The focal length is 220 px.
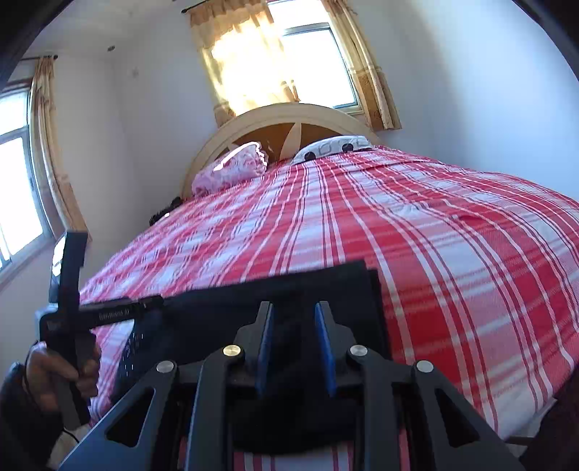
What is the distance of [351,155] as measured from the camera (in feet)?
4.097

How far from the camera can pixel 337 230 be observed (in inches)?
12.92

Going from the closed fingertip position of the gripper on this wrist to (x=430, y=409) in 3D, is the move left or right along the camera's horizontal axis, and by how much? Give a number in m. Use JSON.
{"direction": "right", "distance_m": 0.040}

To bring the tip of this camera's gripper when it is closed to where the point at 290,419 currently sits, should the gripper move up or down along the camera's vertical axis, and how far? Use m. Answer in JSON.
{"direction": "down", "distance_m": 0.067}

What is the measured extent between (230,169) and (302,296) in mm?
1406

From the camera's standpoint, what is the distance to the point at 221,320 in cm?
18.1

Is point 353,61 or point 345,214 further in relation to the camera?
point 353,61

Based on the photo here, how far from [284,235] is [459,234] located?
11.00 inches

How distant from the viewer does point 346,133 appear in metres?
1.662

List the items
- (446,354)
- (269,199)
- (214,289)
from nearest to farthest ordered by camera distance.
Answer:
(446,354) < (214,289) < (269,199)

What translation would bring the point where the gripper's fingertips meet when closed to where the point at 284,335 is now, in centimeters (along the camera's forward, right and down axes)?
(2.0, -0.6, 2.4)

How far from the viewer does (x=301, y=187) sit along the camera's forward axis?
0.779m

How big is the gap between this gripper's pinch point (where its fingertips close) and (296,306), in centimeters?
3.4

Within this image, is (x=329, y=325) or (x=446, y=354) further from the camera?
(x=446, y=354)

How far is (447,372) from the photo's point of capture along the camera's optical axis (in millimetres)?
116

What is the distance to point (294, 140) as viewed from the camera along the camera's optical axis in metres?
1.733

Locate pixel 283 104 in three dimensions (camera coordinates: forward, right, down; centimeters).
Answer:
(157.5, -6.9, -120.3)

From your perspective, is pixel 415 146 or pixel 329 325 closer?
pixel 329 325

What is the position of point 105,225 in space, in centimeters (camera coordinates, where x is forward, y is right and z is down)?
(142.4, -162.7, -20.3)

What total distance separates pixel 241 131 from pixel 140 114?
1.223m

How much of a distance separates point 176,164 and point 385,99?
2028mm

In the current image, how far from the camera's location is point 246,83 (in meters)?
1.524

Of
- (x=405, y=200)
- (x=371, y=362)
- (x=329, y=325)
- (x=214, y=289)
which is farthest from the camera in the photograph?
(x=405, y=200)

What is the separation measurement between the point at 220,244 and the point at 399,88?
80.31 inches

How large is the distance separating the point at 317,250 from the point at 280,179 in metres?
0.835

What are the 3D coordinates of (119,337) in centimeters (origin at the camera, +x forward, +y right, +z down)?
(26.7, -28.9, 14.8)

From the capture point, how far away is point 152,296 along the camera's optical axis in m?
0.228
